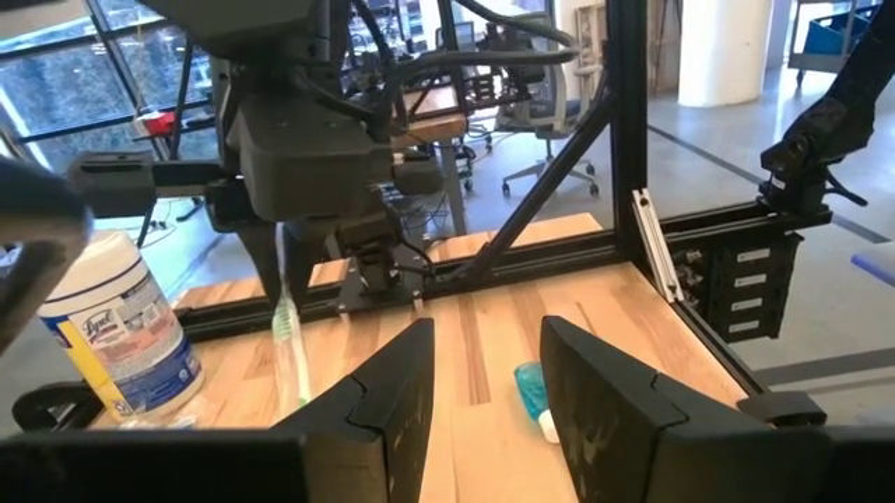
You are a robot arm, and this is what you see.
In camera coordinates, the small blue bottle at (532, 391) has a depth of 0.44 meters.
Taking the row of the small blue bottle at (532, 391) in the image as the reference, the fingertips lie above it.
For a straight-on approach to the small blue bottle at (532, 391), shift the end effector 0.07 meters to the right and 0.22 meters down.
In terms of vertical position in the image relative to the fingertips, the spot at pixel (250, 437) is further down.
